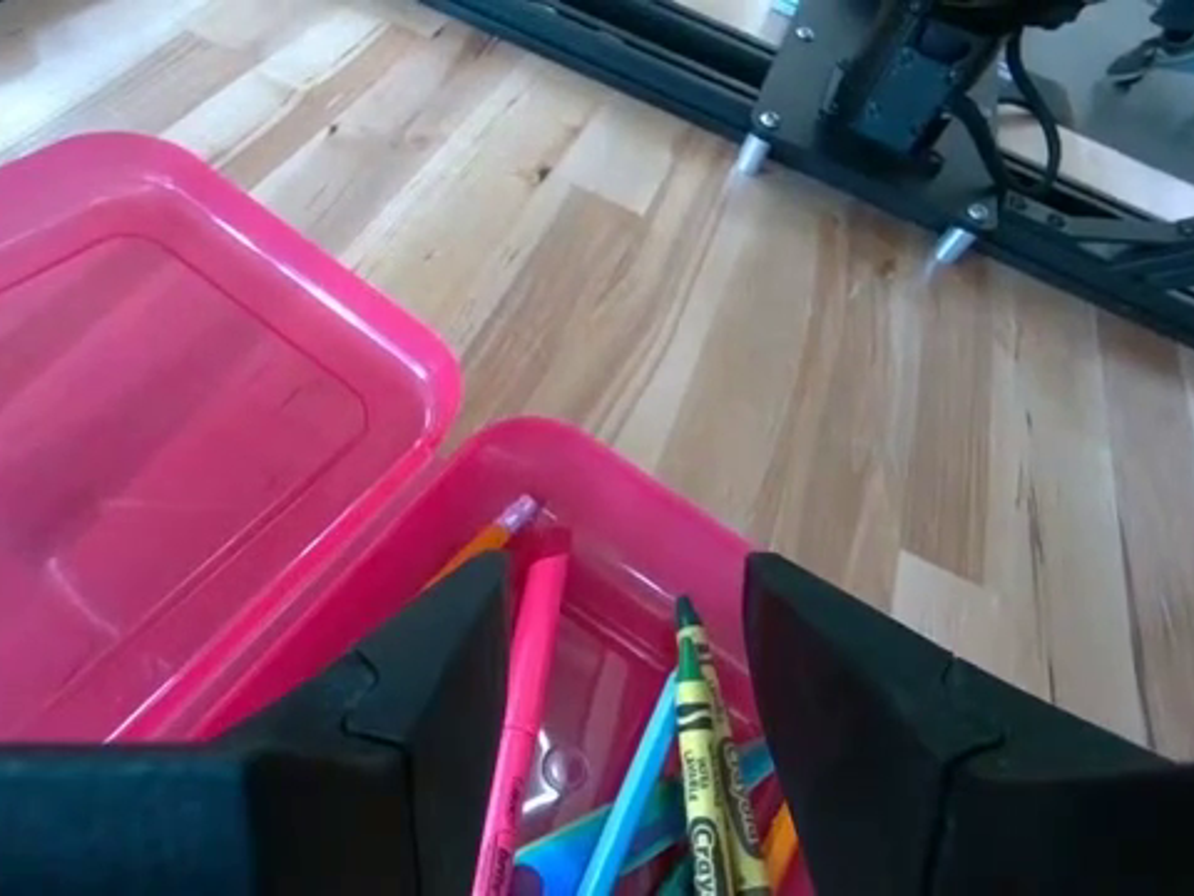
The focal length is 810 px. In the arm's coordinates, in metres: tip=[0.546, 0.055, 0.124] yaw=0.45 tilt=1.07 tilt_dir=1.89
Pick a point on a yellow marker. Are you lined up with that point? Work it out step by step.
Yellow marker: pixel (745, 842)
Where the gripper would land if lowered vertically: (494, 831)
Gap right in the picture: about 0.059 m
Gap up in the picture: about -0.003 m
Picture right, in the arm's axes = (cos(yaw), sin(yaw)) = (cos(0.45), sin(0.45)) = (0.900, 0.435)
Picture up, in the arm's axes = (-sin(yaw), cos(yaw)) = (-0.435, 0.900)
Move = gap right * picture right + gap up * picture up = 0.059 * (0.900, 0.435) + (-0.003) * (-0.435, 0.900) = (0.054, 0.023) m
New position = tip + move = (0.546, 0.055) + (0.054, 0.023) = (0.600, 0.078) m
Length of the move = sqrt(0.054^2 + 0.023^2) = 0.059 m
Lined up (within 0.02 m)? 0.059 >= 0.02, so no
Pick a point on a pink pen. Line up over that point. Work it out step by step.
Pink pen: pixel (546, 573)
Where the gripper would land if lowered vertically: (494, 831)
Gap right in the picture: about 0.008 m
Gap up in the picture: about 0.065 m
Picture right, in the arm's axes = (cos(yaw), sin(yaw)) = (cos(0.45), sin(0.45)) = (0.900, 0.435)
Picture up, in the arm's axes = (-sin(yaw), cos(yaw)) = (-0.435, 0.900)
Move = gap right * picture right + gap up * picture up = 0.008 * (0.900, 0.435) + 0.065 * (-0.435, 0.900) = (-0.021, 0.062) m
New position = tip + move = (0.546, 0.055) + (-0.021, 0.062) = (0.525, 0.117) m
Length of the move = sqrt((-0.021)^2 + 0.062^2) = 0.065 m
Lined up to begin with (within 0.02 m)? 0.065 >= 0.02, so no
